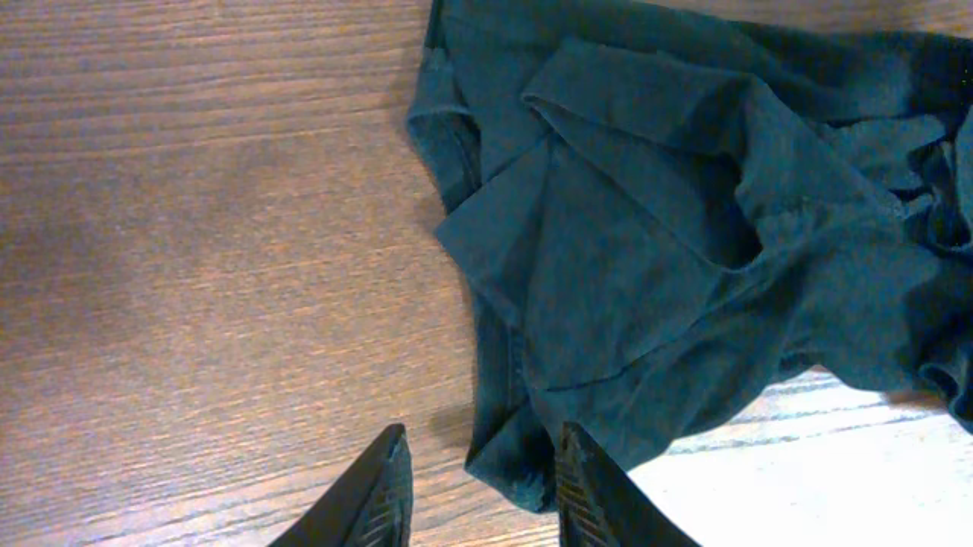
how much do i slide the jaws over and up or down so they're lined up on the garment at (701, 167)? 8.9 centimeters to the right, 2.3 centimeters up.
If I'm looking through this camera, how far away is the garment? 20.3 centimeters.
